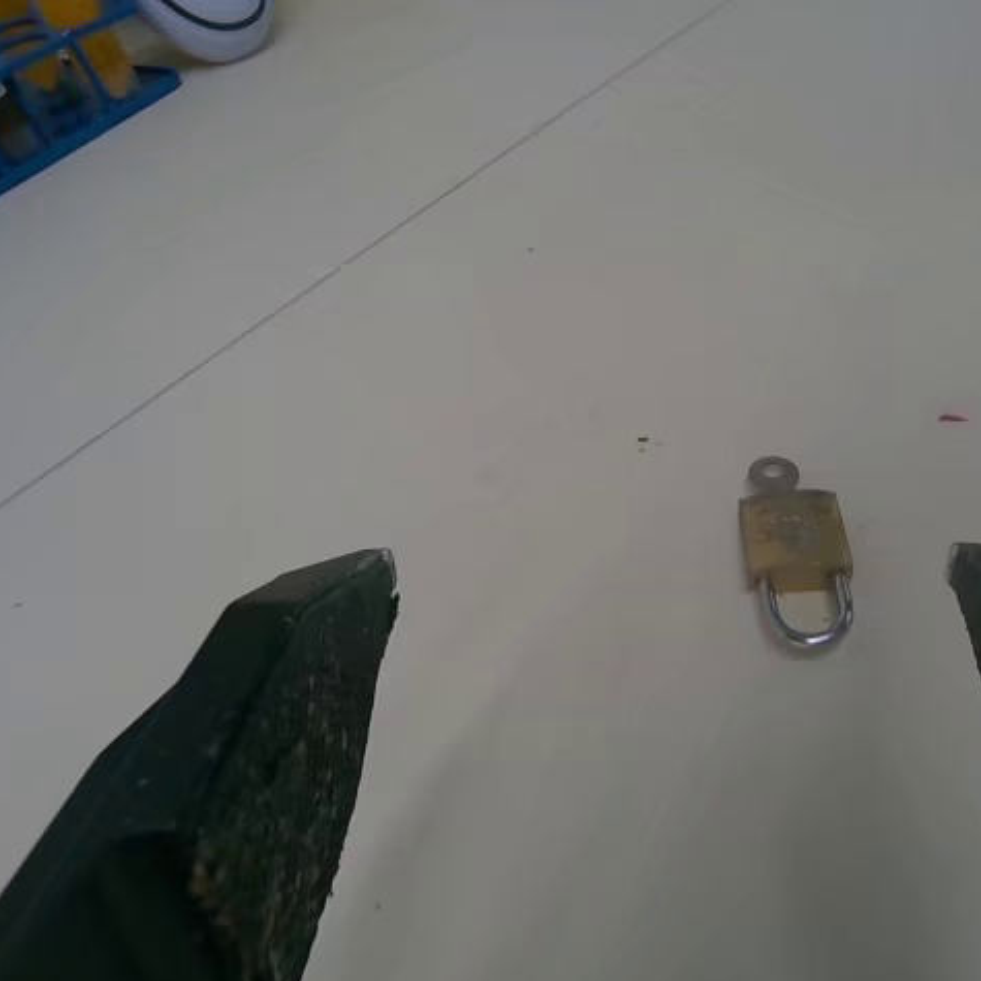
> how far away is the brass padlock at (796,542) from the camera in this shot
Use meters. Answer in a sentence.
Along the camera's viewing axis, the brass padlock at (796,542) is 0.184 meters out.
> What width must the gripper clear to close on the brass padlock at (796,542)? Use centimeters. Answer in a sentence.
The span of the brass padlock at (796,542) from edge to edge is 2.2 centimeters.
